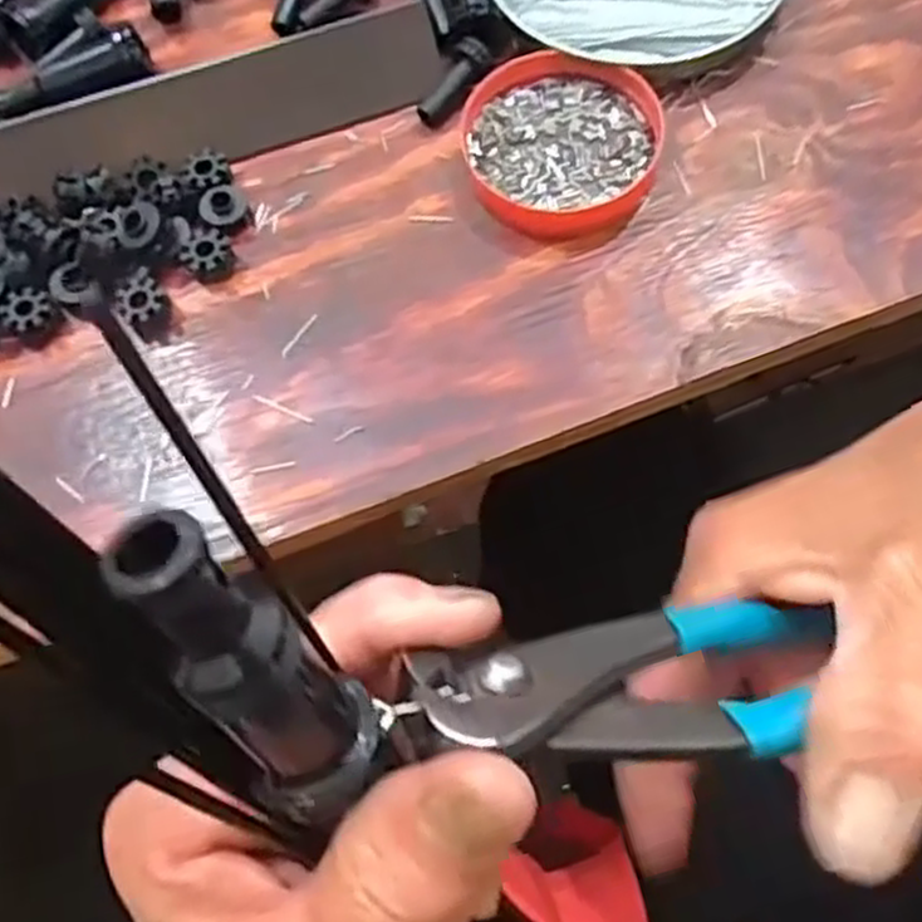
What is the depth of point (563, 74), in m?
0.37
